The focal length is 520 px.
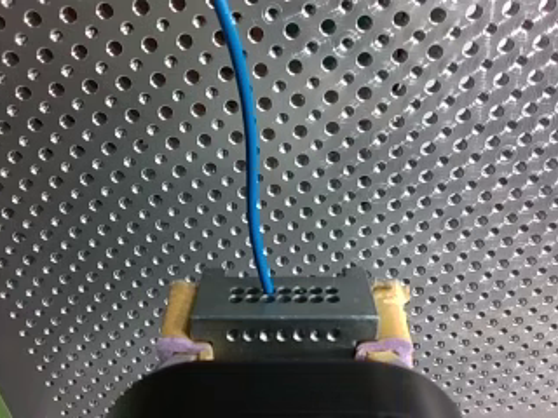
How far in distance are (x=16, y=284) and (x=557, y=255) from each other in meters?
0.398

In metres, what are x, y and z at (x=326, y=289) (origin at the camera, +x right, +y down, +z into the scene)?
(0.011, 0.018, 0.118)

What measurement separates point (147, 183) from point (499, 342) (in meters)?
0.307

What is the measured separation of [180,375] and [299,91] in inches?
10.07

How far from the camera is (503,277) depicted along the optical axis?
0.392m

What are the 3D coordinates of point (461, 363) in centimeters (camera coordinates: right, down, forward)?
(15.4, 13.1, 44.2)

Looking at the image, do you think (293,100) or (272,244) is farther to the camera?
(272,244)

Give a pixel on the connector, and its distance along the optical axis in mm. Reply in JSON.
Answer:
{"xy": [283, 314], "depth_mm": 110}

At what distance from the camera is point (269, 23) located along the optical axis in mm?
294

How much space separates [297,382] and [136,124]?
0.274 m

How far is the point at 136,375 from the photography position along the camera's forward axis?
0.443 meters

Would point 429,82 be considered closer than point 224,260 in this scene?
Yes

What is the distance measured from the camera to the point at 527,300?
40.5cm

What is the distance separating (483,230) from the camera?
14.55 inches

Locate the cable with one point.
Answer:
(250,133)

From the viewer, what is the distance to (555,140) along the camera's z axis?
33.6 centimetres

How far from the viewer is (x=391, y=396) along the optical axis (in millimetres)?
75

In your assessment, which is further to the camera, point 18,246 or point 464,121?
point 18,246

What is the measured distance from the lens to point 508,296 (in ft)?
1.323
